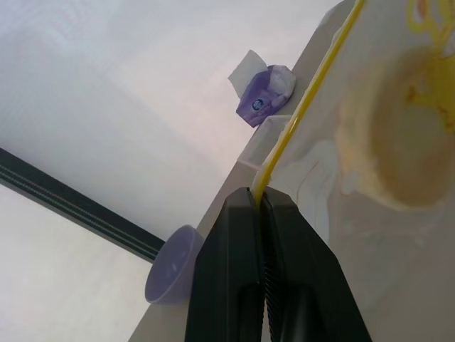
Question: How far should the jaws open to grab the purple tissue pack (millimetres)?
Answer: I'd say 91mm.

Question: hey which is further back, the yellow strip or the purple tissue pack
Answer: It would be the purple tissue pack.

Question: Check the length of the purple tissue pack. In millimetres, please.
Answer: Roughly 149mm.

